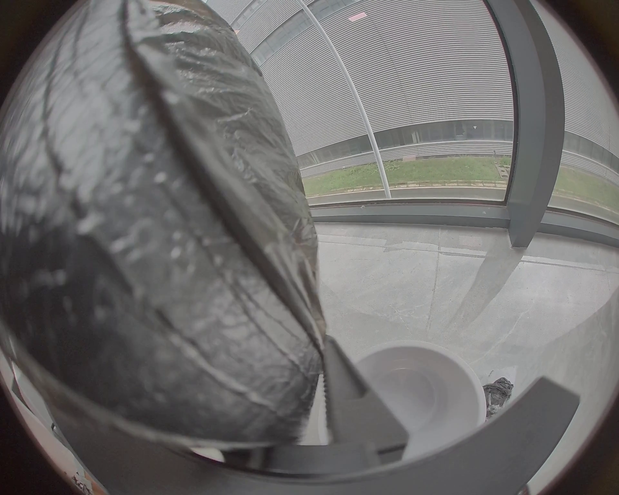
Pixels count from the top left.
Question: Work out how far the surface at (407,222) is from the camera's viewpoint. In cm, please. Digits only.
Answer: 57.7

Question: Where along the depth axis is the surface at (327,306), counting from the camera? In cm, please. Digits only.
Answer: 54.4

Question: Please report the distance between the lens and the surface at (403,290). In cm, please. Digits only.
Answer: 44.7

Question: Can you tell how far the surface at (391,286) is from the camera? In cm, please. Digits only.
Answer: 47.3

